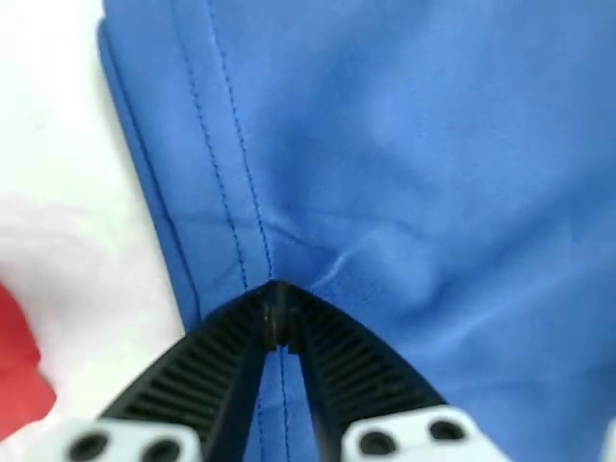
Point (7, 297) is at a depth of 11.7 centimeters.
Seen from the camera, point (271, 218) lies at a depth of 11.4 centimeters.
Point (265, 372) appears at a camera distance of 12.5 centimeters.
